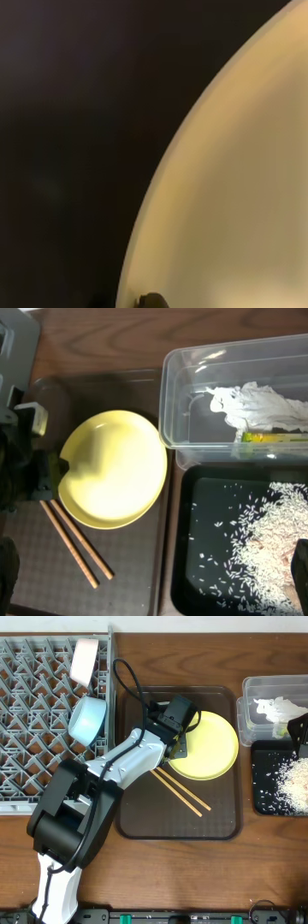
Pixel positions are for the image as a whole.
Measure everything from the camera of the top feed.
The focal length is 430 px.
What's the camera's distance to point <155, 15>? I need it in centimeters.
The range from the camera to point <155, 15> is 9.7 cm.
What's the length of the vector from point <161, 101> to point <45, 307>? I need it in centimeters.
The distance from point <161, 101> to point <45, 307> is 5.3 cm.
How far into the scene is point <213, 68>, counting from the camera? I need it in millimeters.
Point <213, 68> has a depth from the camera of 99 mm.
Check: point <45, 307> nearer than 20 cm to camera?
yes
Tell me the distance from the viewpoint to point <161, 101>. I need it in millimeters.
Along the camera's viewing axis, point <161, 101> is 97 mm out.
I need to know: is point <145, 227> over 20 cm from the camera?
no
